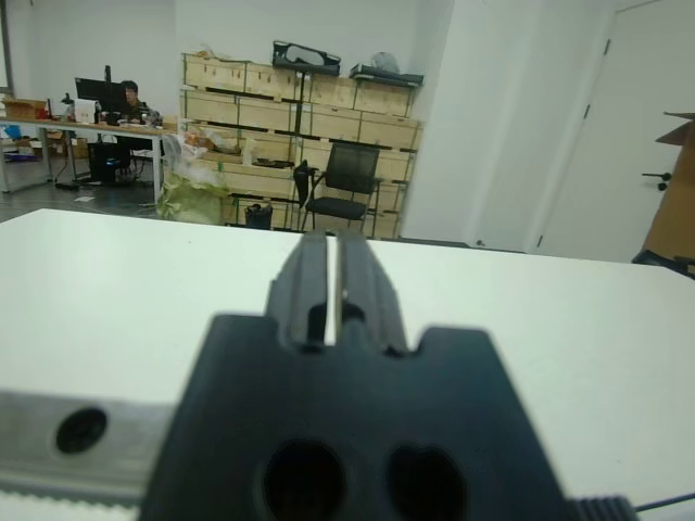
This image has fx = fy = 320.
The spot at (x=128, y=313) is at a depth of 34.1 cm.
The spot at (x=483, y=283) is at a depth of 50.2 cm.
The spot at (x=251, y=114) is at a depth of 270.8 cm.
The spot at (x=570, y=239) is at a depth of 255.8 cm.
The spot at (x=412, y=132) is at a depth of 276.3 cm.
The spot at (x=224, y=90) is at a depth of 261.8 cm.
